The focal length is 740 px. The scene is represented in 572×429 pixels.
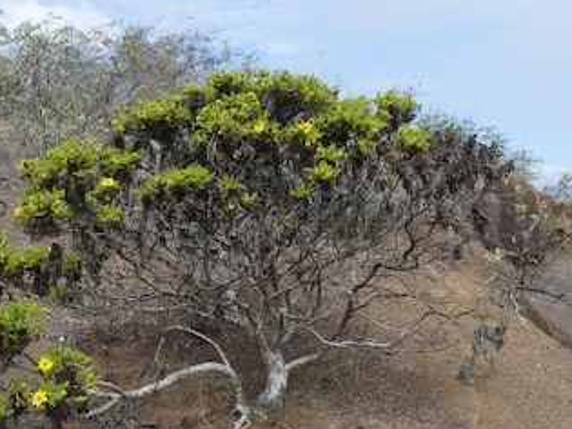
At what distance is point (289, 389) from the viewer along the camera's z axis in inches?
205

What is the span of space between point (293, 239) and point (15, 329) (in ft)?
5.76

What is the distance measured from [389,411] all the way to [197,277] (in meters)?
1.66

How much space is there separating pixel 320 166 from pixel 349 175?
391 mm

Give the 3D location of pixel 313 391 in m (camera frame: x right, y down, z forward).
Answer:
(0.19, 1.25, 5.21)

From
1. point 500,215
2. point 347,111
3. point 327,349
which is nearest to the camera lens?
point 347,111

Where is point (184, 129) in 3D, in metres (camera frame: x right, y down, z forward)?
(-0.63, -0.52, 4.56)

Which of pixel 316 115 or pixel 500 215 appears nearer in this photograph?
pixel 316 115

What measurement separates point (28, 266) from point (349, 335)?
120 inches

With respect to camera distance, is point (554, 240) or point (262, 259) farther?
point (554, 240)

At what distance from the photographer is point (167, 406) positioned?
16.3 ft

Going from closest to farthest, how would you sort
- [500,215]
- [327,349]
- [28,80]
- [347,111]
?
[347,111], [327,349], [28,80], [500,215]

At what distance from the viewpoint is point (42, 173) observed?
13.3 ft

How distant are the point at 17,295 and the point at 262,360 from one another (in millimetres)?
2266

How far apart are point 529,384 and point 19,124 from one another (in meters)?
7.54

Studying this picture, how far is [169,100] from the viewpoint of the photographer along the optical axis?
4.46 metres

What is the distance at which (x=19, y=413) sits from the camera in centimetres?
353

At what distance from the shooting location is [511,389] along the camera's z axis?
233 inches

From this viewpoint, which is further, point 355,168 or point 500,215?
point 500,215

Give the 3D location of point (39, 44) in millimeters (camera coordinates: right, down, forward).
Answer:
(-3289, -2259, 9730)

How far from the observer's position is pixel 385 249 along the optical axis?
5461mm

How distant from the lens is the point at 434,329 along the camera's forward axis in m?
6.39

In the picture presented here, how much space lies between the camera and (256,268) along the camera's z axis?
453cm
